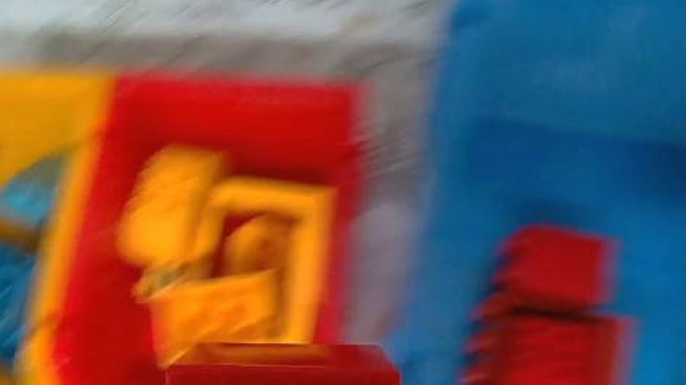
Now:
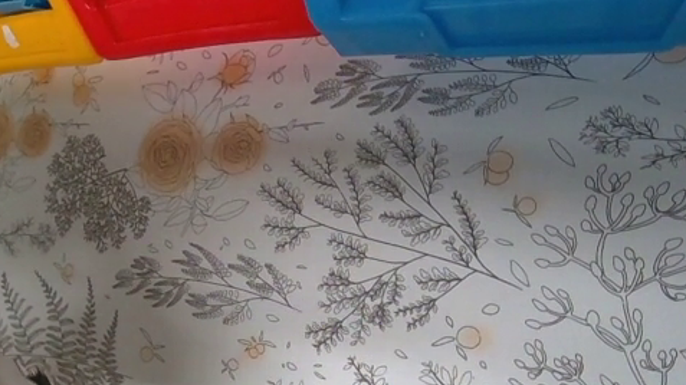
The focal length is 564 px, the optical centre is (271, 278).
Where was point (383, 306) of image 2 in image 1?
out of view
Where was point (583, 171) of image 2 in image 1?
out of view
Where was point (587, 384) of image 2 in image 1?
out of view
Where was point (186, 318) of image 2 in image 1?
out of view
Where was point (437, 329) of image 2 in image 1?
out of view
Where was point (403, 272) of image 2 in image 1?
out of view
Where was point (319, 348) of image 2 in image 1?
out of view
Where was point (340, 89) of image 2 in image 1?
out of view
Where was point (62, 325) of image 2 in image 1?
out of view
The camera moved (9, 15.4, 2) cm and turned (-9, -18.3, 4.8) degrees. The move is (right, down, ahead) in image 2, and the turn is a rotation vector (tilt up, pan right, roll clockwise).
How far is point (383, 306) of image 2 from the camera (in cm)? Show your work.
In image 1: out of view, so can't triangulate
Depth ≈ 23.7 cm
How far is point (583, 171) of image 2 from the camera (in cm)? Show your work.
In image 1: out of view, so can't triangulate
Depth ≈ 20.5 cm
